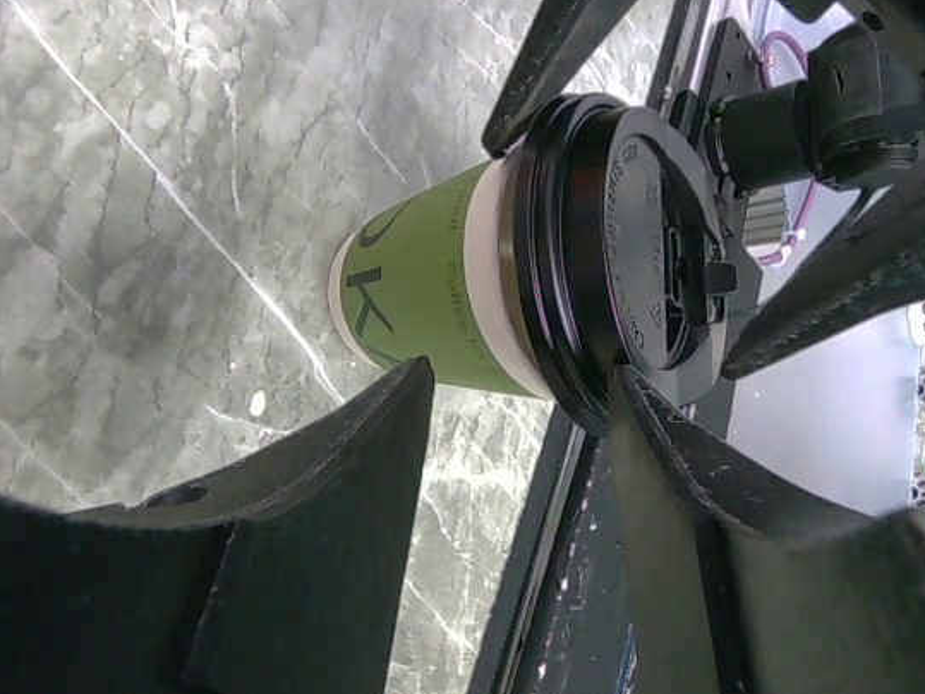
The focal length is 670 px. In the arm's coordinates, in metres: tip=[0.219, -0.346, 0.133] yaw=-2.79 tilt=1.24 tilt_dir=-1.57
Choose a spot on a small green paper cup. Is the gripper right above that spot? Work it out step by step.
Small green paper cup: pixel (423, 284)
Spot straight below the gripper: (285, 396)
Offset right in the picture ≈ 0.004 m
Offset up in the picture ≈ 0.028 m
Picture right, in the arm's axes = (cos(yaw), sin(yaw)) = (cos(-2.79), sin(-2.79)) = (-0.939, -0.344)
Picture up, in the arm's axes = (-sin(yaw), cos(yaw)) = (0.344, -0.939)
Move = offset right × picture right + offset up × picture up = 0.004 × (-0.939, -0.344) + 0.028 × (0.344, -0.939) = (0.006, -0.028) m
Target = tip + move = (0.219, -0.346) + (0.006, -0.028) = (0.225, -0.374) m
Length of the move = √(0.006² + (-0.028)²) = 0.029 m
Lined up (within 0.02 m)? 0.029 ≥ 0.02, so no
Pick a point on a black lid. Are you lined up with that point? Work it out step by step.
Black lid: pixel (625, 277)
Spot straight below the gripper: (285, 396)
Offset right in the picture ≈ 0.017 m
Offset up in the picture ≈ 0.023 m
Picture right, in the arm's axes = (cos(yaw), sin(yaw)) = (cos(-2.79), sin(-2.79)) = (-0.939, -0.344)
Picture up, in the arm's axes = (-sin(yaw), cos(yaw)) = (0.344, -0.939)
Move = offset right × picture right + offset up × picture up = 0.017 × (-0.939, -0.344) + 0.023 × (0.344, -0.939) = (-0.008, -0.027) m
Target = tip + move = (0.219, -0.346) + (-0.008, -0.027) = (0.211, -0.373) m
Length of the move = √((-0.008)² + (-0.027)²) = 0.028 m
Lined up (within 0.02 m)? 0.028 ≥ 0.02, so no
